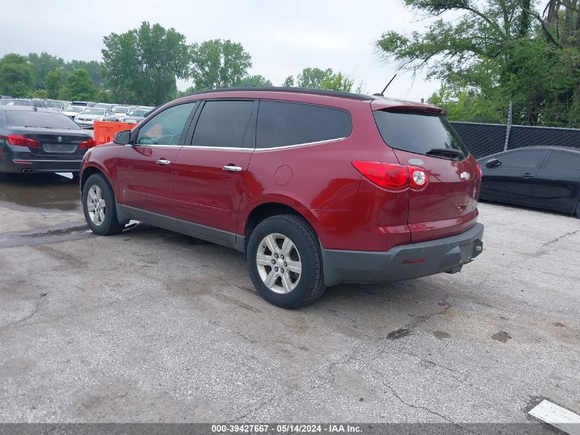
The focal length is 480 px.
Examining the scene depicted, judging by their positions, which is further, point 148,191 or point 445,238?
point 148,191

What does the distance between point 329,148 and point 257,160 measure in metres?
0.73

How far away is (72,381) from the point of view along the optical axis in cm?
290

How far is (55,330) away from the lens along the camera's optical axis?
3537 mm

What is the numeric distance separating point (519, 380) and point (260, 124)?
2881 millimetres

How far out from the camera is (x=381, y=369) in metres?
3.22

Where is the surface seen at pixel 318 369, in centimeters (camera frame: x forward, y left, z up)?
(318, -18, -99)

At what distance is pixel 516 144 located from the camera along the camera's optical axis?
14070mm

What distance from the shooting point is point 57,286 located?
14.4 feet

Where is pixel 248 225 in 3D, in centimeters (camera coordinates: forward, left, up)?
(442, 38, -7)

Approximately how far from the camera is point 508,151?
10.5m

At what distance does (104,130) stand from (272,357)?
11.6 m

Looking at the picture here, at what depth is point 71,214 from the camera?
736cm

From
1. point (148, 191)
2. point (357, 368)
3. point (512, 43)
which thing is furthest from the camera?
point (512, 43)

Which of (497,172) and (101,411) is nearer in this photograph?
(101,411)

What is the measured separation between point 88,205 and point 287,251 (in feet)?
11.4

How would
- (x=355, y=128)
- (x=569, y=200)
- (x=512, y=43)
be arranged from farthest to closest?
1. (x=512, y=43)
2. (x=569, y=200)
3. (x=355, y=128)

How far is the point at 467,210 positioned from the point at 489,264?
197cm

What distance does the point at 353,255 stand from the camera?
3.66m

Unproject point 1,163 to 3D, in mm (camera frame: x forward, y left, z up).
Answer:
(8977, 5342, 1005)

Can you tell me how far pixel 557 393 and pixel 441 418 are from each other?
894mm

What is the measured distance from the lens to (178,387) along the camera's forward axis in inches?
114

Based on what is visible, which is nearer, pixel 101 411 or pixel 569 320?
pixel 101 411
